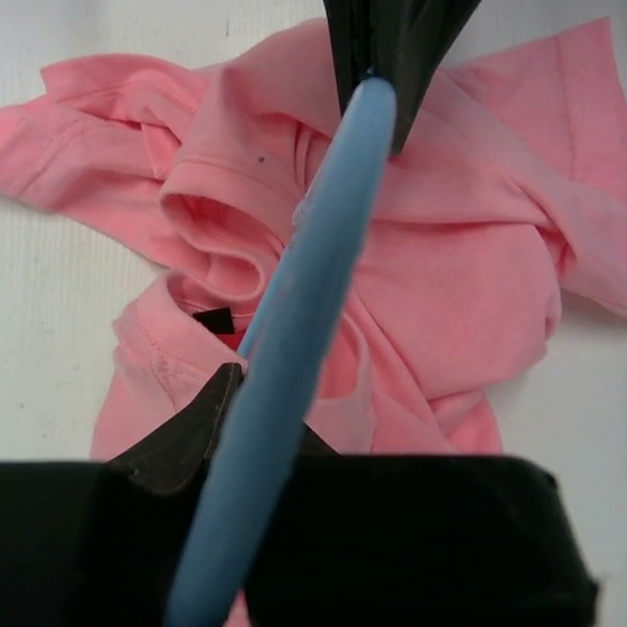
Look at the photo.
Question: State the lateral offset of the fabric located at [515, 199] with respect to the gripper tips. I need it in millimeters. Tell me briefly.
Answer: 106 mm to the right or so.

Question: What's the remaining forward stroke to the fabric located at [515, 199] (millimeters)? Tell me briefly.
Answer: Around 83 mm to go.

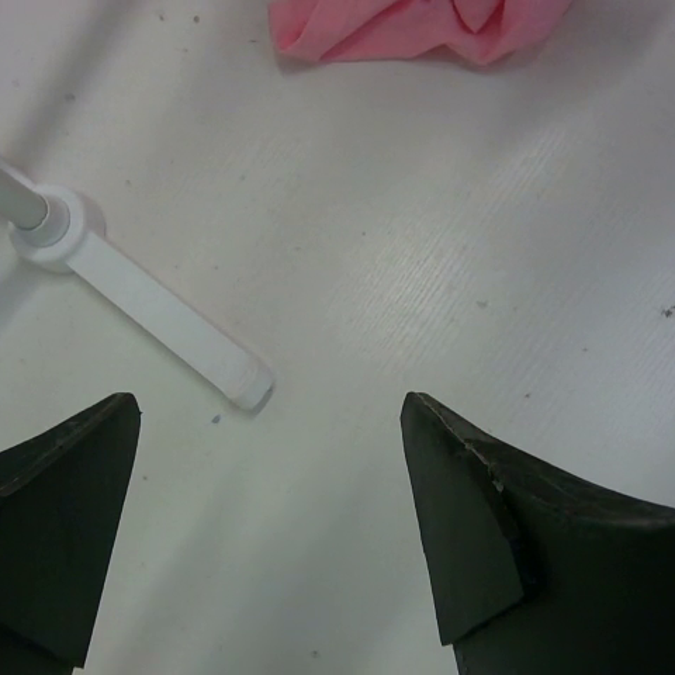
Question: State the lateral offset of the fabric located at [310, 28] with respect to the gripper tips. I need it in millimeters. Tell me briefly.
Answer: 20 mm to the right or so.

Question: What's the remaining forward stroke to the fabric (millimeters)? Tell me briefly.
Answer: Around 301 mm to go.

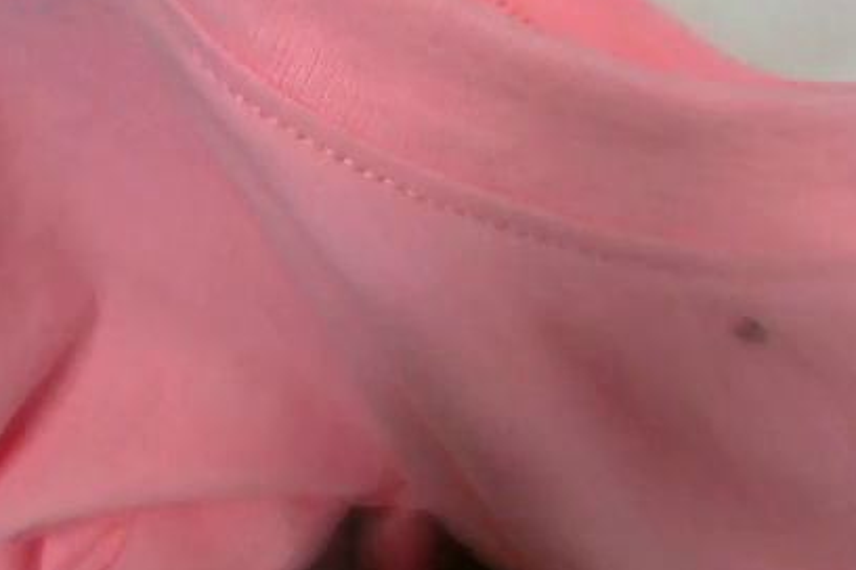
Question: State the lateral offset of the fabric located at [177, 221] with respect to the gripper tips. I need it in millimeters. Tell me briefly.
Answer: 43 mm to the left or so.

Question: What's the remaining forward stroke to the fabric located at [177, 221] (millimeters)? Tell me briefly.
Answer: Around 53 mm to go.

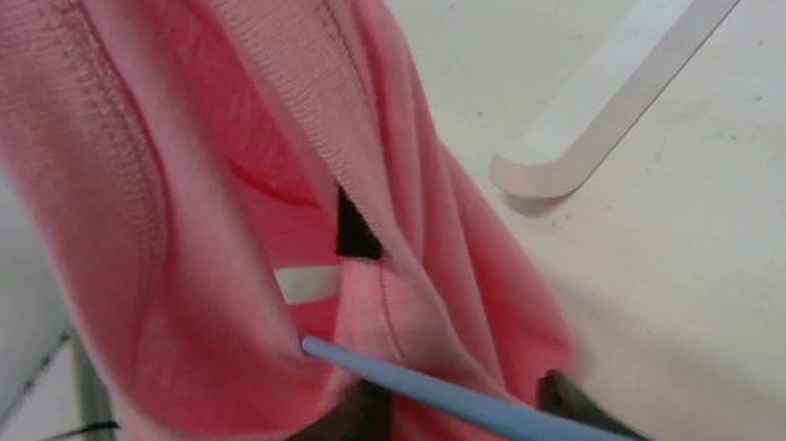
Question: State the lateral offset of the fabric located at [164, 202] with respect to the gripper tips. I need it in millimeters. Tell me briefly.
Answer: 60 mm to the left or so.

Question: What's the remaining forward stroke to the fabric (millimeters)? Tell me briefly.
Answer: Around 9 mm to go.

